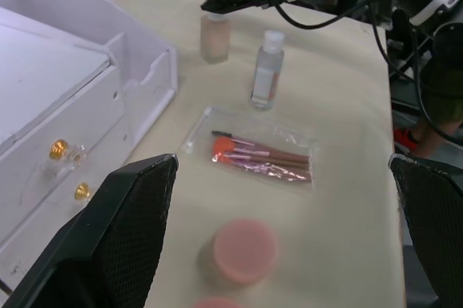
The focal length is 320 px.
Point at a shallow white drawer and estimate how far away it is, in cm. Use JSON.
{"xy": [82, 121], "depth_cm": 22.7}
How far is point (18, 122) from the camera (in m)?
0.197
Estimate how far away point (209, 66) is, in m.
0.493
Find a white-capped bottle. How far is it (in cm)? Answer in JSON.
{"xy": [270, 56], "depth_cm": 37.0}
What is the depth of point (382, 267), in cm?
28.7
